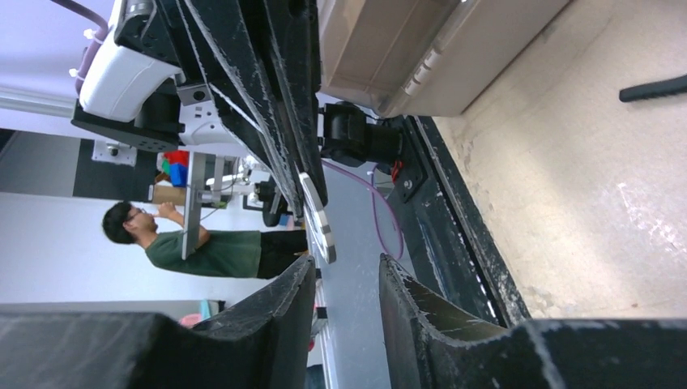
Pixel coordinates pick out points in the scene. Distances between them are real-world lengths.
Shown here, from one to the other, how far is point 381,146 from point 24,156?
390.6 cm

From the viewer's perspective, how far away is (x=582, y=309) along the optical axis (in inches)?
11.58

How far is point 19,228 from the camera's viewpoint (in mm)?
2875

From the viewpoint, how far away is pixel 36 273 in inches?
109.52

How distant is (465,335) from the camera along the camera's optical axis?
0.041 meters

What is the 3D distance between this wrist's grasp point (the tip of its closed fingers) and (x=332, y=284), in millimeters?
721

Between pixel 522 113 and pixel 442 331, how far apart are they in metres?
0.366

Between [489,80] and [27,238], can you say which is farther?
[27,238]

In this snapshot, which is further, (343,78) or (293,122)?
(343,78)

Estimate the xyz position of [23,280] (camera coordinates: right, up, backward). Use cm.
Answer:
(-256.7, -64.1, -273.7)

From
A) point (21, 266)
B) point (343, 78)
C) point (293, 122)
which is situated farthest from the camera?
point (21, 266)

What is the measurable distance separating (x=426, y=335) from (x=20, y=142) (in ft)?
14.155

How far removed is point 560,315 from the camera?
312 millimetres

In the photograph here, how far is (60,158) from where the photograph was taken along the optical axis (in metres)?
3.184

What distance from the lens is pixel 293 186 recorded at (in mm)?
145

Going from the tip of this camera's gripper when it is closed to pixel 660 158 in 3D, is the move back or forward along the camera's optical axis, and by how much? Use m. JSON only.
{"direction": "forward", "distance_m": 0.103}

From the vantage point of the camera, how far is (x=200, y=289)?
307.9 cm

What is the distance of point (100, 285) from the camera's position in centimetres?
286.8

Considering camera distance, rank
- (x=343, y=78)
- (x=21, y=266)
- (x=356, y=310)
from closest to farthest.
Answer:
1. (x=343, y=78)
2. (x=356, y=310)
3. (x=21, y=266)

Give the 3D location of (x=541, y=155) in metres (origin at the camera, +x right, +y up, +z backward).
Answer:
(0.189, 0.044, -0.345)

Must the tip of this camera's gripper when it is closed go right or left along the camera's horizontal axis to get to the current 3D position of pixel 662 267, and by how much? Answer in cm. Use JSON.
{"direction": "right", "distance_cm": 22.2}

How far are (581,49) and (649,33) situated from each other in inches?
2.11

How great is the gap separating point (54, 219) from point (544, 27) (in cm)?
380.3

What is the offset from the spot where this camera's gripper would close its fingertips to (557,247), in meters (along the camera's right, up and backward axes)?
(0.193, -0.018, -0.173)

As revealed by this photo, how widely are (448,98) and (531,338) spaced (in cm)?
41.7

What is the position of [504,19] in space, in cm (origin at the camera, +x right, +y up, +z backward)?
(14.1, 16.5, -31.9)

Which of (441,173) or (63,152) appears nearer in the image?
(441,173)
